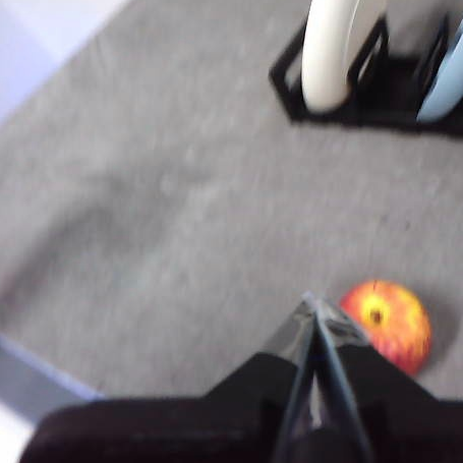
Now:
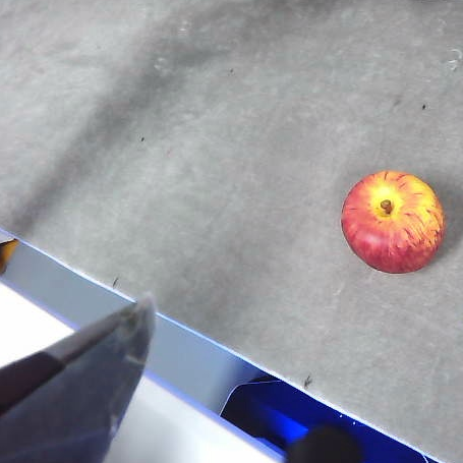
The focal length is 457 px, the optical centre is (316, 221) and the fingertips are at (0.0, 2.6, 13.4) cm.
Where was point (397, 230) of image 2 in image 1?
[387, 338]
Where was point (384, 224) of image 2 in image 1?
[374, 332]
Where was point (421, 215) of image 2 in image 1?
[410, 325]
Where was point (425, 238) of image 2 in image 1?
[414, 347]
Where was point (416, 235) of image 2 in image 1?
[405, 344]
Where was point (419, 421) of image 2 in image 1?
out of view
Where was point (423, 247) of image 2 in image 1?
[412, 356]
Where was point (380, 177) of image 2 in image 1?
[369, 288]
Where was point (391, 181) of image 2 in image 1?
[380, 292]
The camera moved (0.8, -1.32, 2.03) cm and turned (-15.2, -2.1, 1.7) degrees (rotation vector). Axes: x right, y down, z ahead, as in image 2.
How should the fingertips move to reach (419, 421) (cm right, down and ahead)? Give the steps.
In image 1: out of view, so can't triangulate
Depth by eye ≈ 31.5 cm
Right of the camera = (x − centre x) × depth / focal length = (419 − 316) × 31.5 / 457 = 7.1 cm
Down from the camera = (y − centre y) × depth / focal length = (421 − 221) × 31.5 / 457 = 13.8 cm
Offset = (right, down, depth) − fingertips = (7.1, 13.8, 31.5) − (0.0, 2.6, 13.4) = (7.1, 11.2, 18.1) cm
Between the fingers? no
